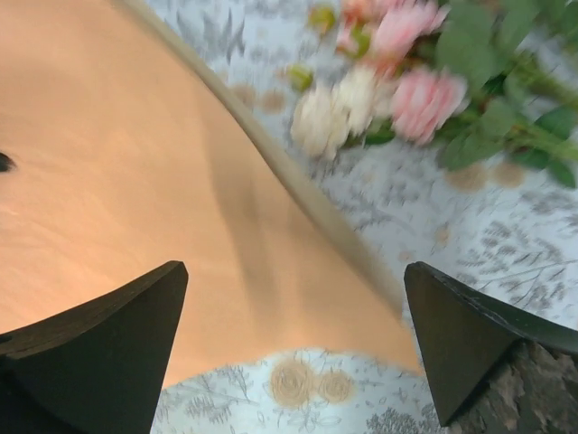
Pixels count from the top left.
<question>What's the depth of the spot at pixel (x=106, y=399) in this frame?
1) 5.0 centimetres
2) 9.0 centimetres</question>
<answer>2)</answer>
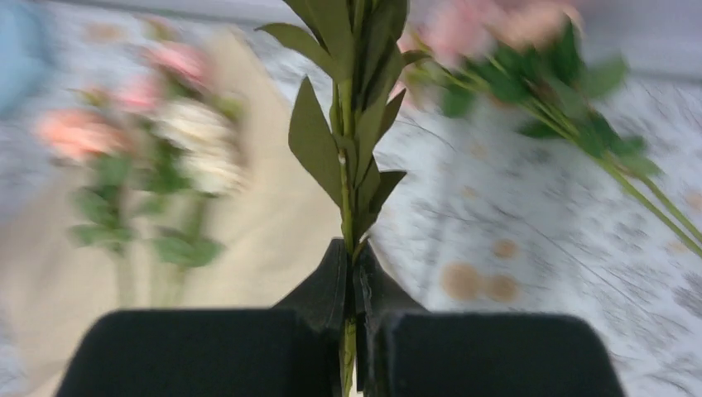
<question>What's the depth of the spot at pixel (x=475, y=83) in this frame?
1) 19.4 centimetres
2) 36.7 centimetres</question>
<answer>2)</answer>
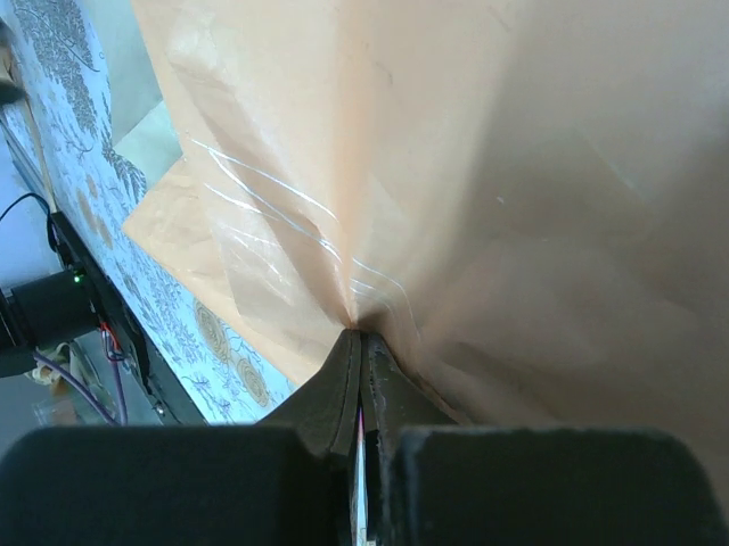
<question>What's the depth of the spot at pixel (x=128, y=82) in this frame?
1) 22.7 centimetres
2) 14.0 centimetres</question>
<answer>1)</answer>
